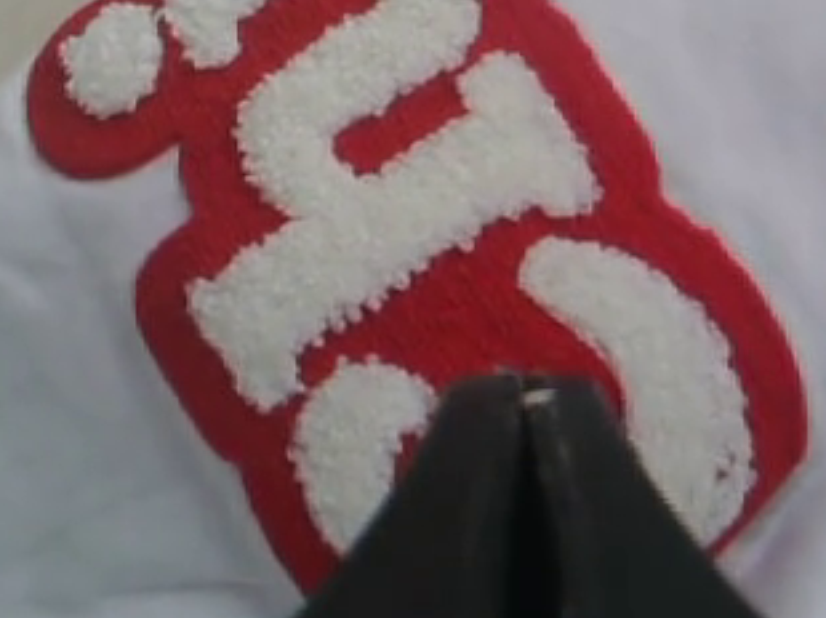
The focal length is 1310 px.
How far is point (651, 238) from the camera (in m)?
0.201
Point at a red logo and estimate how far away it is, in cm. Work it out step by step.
Pixel: (416, 158)
Edge pixels: (189, 414), (636, 115)
Size in pixels = sqrt((636 - 189)^2 + (414 - 115)^2) = 538 px
Physical size: about 8.5 cm
Distance = focal length * physical size / size in pixels = 1310 * 8.5 / 538 = 20.7 cm
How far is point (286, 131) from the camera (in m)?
0.210
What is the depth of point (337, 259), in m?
0.203
